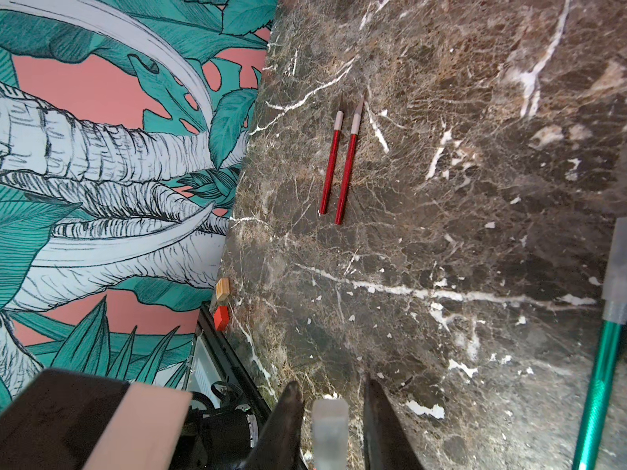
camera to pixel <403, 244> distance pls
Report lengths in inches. About 8.9 in.
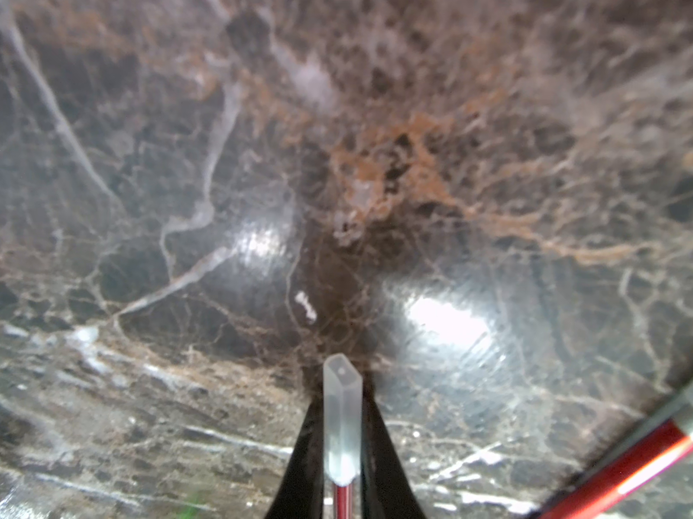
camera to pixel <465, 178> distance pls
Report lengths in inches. About 2.4 in.
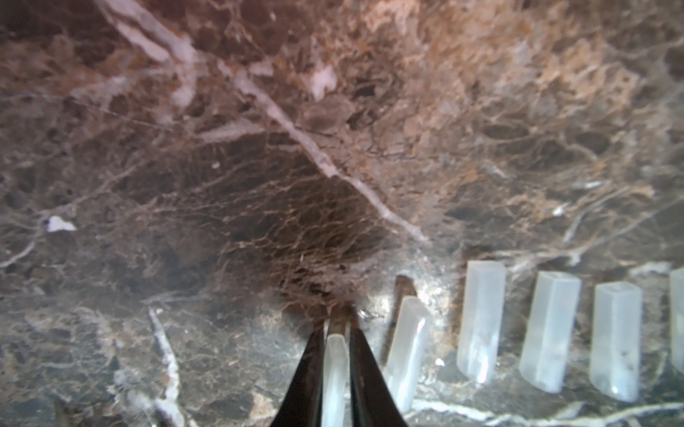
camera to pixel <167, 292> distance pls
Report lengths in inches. About 3.6 in.
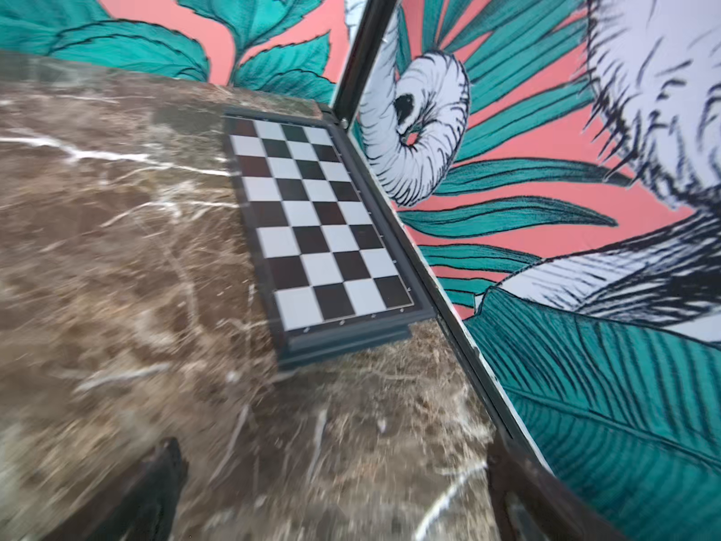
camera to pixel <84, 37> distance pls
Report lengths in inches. About 12.6 in.
